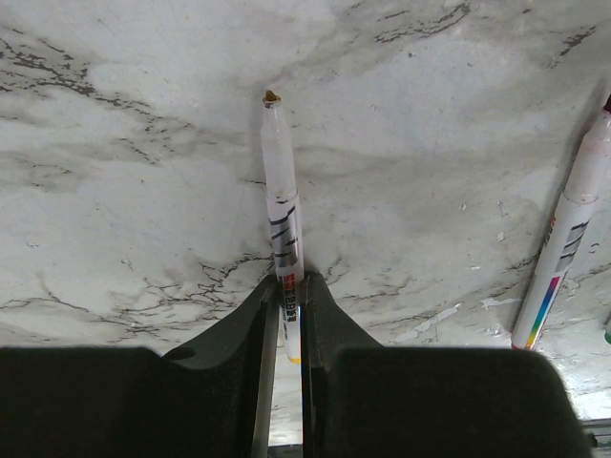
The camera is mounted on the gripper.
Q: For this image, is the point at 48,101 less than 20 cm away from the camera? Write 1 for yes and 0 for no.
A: 1
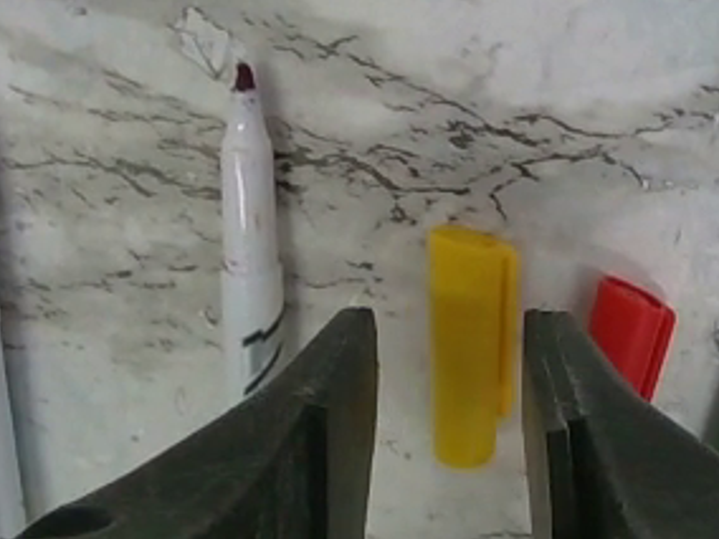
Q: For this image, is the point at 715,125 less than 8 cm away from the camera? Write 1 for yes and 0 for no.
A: 0
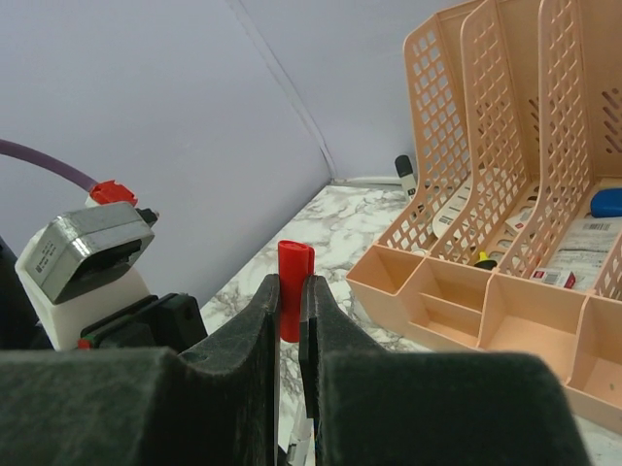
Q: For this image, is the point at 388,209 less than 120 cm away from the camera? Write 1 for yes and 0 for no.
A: 1
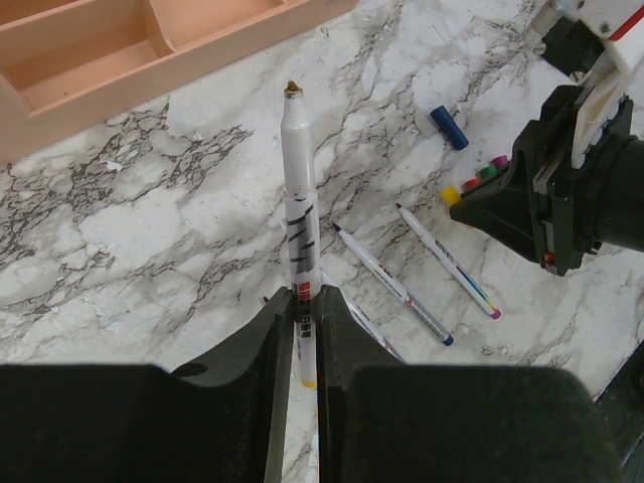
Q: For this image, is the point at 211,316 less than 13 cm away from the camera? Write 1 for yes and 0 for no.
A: 0
